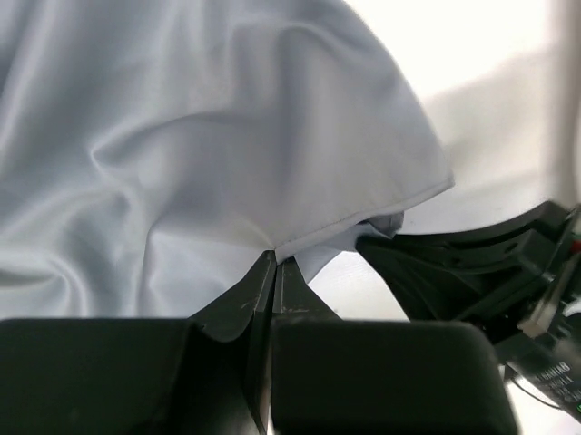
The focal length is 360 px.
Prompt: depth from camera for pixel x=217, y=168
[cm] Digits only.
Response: 25

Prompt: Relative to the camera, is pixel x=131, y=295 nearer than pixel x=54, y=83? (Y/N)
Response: N.

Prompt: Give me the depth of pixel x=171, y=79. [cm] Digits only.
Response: 23

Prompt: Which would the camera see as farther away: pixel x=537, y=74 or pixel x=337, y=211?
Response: pixel x=537, y=74

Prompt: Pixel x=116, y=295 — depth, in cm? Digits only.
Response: 26

